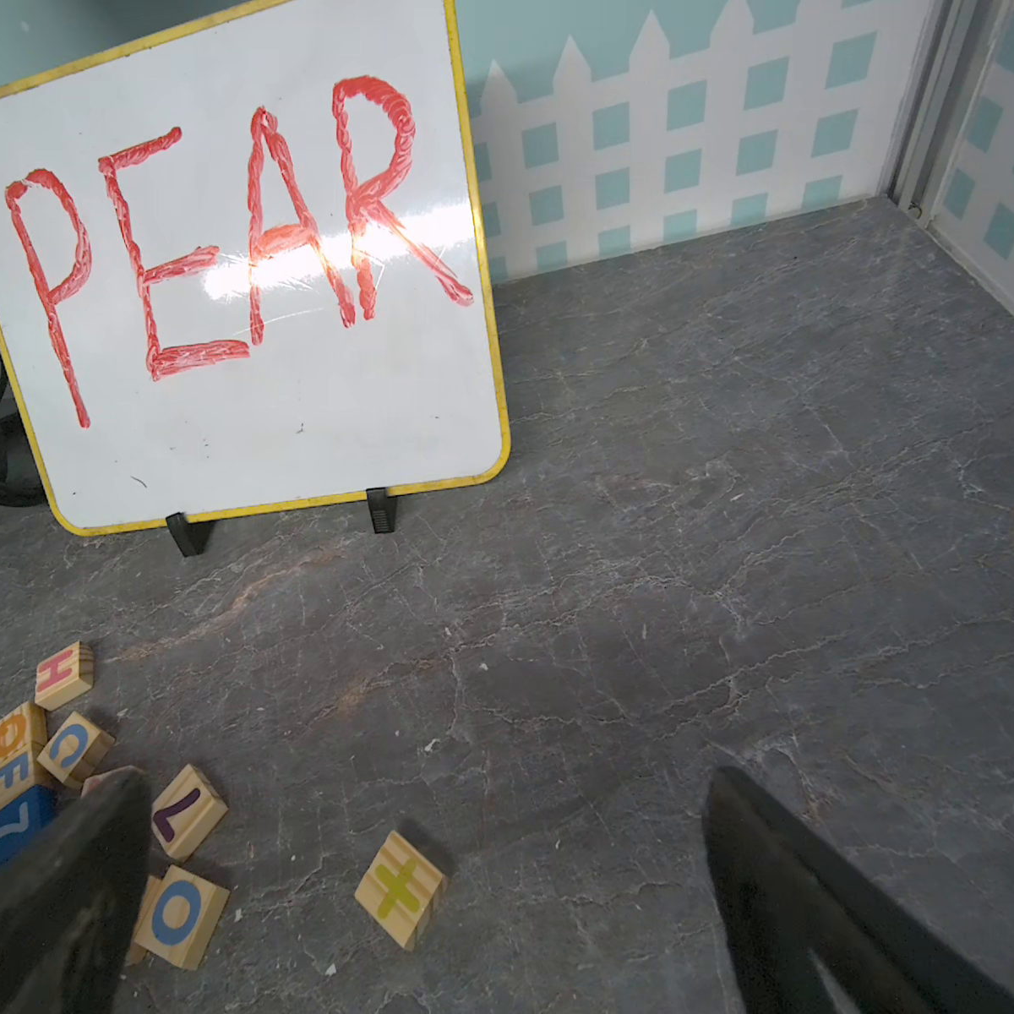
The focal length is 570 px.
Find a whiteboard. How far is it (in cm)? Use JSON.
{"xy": [280, 410], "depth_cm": 38.7}
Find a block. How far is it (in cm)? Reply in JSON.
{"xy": [399, 889], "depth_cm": 24.6}
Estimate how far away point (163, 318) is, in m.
0.385
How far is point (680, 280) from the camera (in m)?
0.480
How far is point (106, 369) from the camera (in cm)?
40.2
